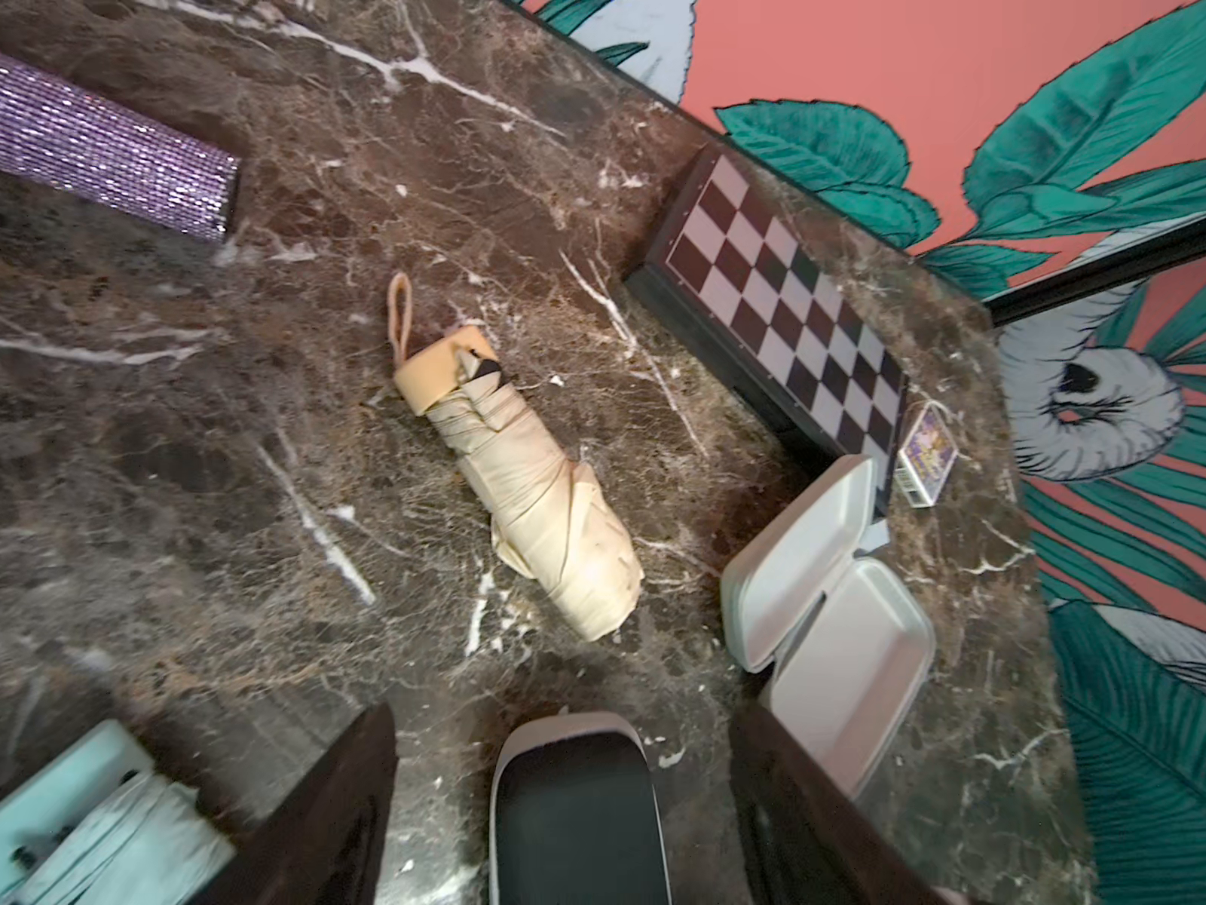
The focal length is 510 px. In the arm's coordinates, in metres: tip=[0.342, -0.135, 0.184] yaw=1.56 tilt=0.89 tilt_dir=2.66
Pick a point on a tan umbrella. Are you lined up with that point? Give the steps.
Tan umbrella: at (524, 484)
Going straight down, the gripper lands at: (379, 656)
Error right in the image: about 0.052 m
Error up in the image: about 0.073 m
Image right, in the arm's axes = (cos(yaw), sin(yaw)) = (cos(1.56), sin(1.56)) = (0.011, 1.000)
Image up, in the arm's axes = (-sin(yaw), cos(yaw)) = (-1.000, 0.011)
Move = error right * image right + error up * image up = 0.052 * (0.011, 1.000) + 0.073 * (-1.000, 0.011) = (-0.072, 0.053) m
Target = tip + move = (0.342, -0.135) + (-0.072, 0.053) = (0.270, -0.082) m
Distance to move = sqrt((-0.072)^2 + 0.053^2) = 0.089 m
Lined up (within 0.02 m)? 0.089 >= 0.02, so no
